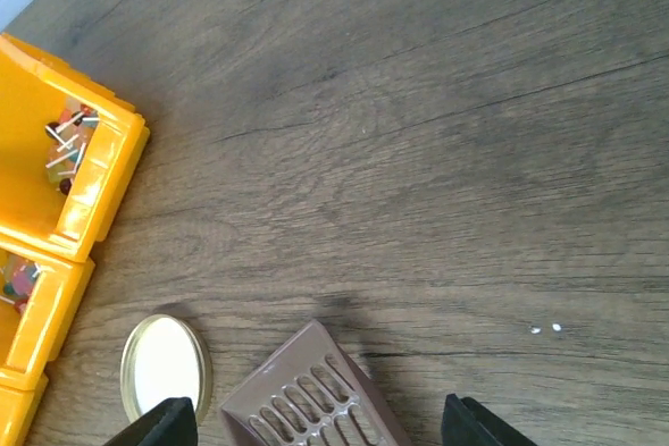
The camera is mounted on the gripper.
Q1. If someone blew on the bin near (19, 86) from the side facing away from the middle of the photo, which way would it drift in the image, left or right?
A1. Right

Q2. Is the lid near (166, 360) most distant from the right or left edge of the photo?
A2. Right

